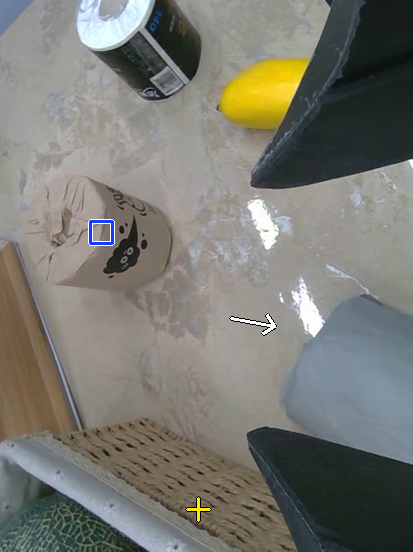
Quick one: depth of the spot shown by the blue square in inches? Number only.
14.6

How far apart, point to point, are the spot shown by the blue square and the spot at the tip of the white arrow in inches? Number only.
7.2

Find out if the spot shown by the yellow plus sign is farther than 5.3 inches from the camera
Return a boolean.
True

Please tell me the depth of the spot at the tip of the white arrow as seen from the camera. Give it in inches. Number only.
15.9

